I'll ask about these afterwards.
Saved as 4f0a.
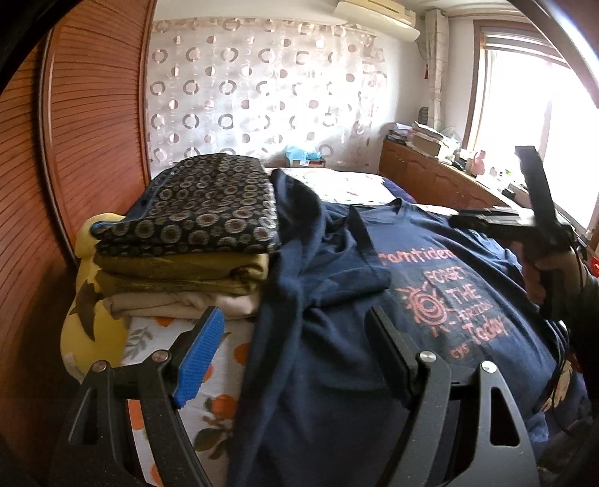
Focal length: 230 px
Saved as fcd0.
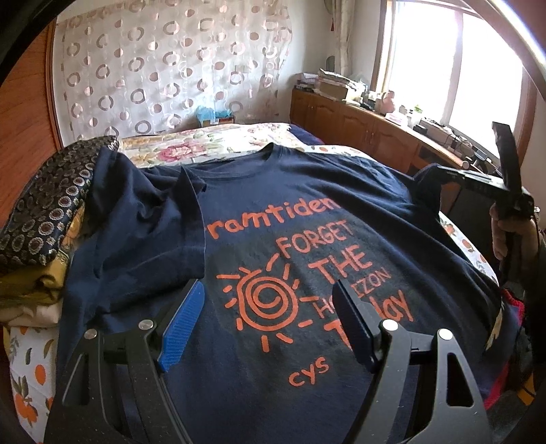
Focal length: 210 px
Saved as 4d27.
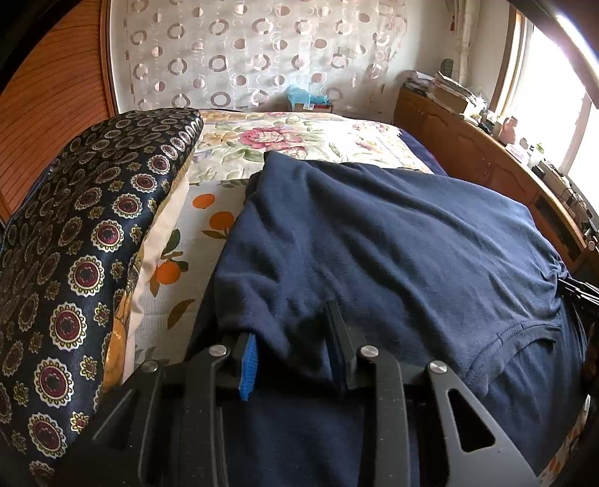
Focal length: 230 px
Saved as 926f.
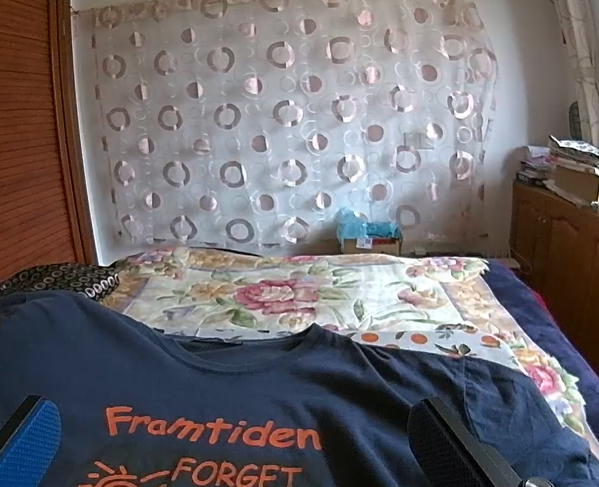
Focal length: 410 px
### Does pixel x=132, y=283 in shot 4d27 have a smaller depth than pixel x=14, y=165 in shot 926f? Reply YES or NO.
YES

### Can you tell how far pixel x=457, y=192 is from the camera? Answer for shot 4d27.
24.2 centimetres

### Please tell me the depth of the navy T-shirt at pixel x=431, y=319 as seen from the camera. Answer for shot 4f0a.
21.2 centimetres

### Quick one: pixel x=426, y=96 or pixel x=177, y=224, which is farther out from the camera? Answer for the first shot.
pixel x=426, y=96

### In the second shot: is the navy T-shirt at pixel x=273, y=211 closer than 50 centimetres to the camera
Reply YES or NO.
YES

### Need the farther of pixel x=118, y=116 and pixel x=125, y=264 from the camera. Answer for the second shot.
pixel x=118, y=116

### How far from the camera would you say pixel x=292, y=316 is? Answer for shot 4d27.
11.9 centimetres

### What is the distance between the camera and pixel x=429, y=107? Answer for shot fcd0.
110.1 centimetres

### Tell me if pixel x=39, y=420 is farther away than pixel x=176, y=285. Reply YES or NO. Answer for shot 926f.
NO

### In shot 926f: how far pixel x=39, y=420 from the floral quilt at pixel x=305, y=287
121.6 centimetres

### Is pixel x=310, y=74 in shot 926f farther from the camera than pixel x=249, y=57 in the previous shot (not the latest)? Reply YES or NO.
YES

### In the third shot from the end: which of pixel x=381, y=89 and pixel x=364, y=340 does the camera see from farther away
pixel x=381, y=89

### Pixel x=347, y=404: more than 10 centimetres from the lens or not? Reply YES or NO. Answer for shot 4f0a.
YES

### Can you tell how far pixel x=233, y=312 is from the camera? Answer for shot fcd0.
15.4 centimetres

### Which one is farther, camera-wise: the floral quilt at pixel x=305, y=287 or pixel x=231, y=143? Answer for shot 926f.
pixel x=231, y=143

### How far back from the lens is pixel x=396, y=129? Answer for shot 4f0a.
186.3 centimetres

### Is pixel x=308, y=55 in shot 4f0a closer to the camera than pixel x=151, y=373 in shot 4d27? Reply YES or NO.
NO

